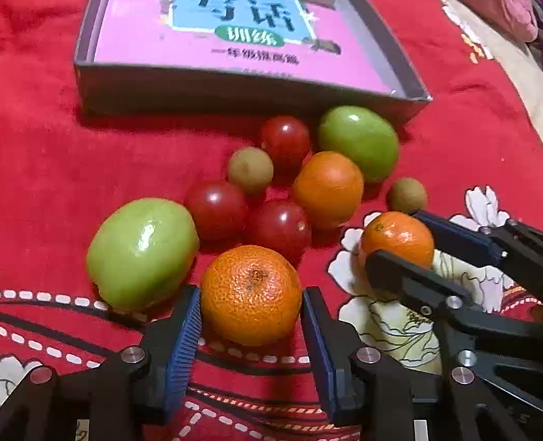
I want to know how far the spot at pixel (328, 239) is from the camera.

7 inches

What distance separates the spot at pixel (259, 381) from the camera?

5 inches

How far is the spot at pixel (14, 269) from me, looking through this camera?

4 inches

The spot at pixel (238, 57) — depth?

7 inches

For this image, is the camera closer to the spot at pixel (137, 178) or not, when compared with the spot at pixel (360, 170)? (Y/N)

Y

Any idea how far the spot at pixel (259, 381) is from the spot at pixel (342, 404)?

3 inches

